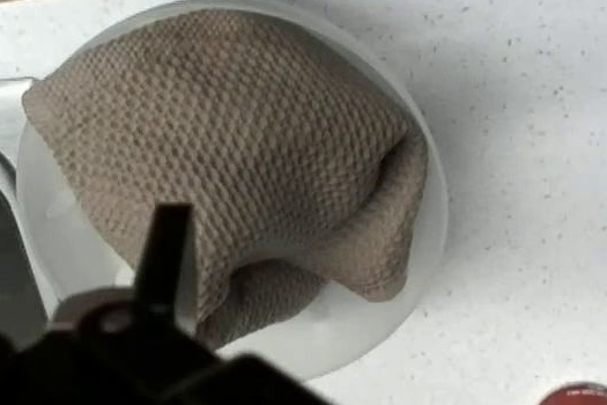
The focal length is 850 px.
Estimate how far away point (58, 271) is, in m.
0.44
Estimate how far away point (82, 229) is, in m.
0.44
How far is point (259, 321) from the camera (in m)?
0.40
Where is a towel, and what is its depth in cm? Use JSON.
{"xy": [213, 112], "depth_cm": 35.1}
